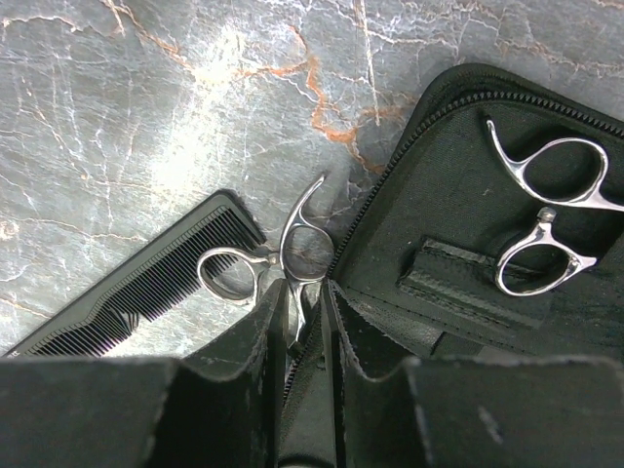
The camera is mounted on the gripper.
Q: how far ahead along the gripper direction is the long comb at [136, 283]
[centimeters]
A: 0.8 cm.
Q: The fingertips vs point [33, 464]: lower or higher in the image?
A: Higher.
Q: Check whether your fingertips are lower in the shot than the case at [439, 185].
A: Yes.
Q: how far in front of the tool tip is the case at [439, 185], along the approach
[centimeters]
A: 1.5 cm.
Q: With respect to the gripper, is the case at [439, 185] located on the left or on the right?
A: Right.
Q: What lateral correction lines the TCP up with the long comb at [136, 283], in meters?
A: 0.071 m to the left.
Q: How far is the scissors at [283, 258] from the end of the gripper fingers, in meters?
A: 0.015 m.
